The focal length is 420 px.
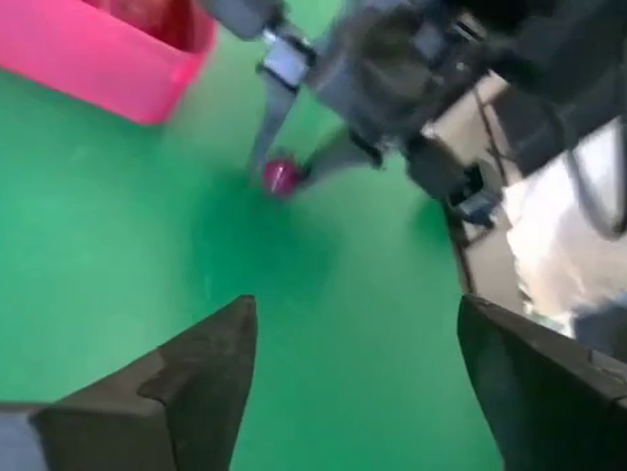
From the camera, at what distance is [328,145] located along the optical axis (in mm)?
264

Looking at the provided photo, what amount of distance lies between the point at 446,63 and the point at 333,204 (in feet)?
0.491

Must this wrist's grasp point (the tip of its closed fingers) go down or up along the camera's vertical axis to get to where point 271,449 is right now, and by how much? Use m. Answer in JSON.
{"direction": "down", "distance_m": 0.088}

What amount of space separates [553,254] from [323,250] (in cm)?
216.0

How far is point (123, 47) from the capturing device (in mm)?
222

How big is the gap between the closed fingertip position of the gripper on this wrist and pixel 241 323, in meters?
0.034

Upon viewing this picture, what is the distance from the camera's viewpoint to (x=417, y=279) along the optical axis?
0.345 meters

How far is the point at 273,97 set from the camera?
0.813 ft

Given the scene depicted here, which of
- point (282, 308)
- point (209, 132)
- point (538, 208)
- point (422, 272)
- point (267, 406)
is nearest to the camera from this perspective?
point (267, 406)

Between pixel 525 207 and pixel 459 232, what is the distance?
215.8cm

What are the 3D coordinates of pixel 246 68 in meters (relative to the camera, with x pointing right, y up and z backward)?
(-0.057, 0.143, -0.364)

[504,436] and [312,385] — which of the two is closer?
[504,436]

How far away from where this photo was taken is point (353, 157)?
25.3 cm

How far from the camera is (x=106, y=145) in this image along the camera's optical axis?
0.252m

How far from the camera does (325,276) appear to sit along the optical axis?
29.3 cm

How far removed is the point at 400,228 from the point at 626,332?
94.7 cm

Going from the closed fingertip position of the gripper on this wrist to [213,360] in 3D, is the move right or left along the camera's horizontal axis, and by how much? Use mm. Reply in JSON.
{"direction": "left", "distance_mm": 30}

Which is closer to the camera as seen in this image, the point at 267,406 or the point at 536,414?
the point at 536,414

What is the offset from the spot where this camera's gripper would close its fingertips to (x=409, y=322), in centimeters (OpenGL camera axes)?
(6.0, -4.5, -20.5)

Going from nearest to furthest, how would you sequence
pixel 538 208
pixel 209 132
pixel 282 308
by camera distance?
pixel 282 308, pixel 209 132, pixel 538 208

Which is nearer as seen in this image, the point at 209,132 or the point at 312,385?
the point at 312,385

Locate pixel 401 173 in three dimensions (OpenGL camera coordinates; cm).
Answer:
(8.6, 6.1, -41.4)

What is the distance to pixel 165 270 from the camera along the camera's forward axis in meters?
0.232

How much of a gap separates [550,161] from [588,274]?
0.802 m

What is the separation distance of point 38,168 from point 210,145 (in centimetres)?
10.8

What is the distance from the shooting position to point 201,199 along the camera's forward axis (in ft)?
0.883

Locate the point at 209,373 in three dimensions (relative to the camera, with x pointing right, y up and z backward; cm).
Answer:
(-1.8, -2.4, -7.4)
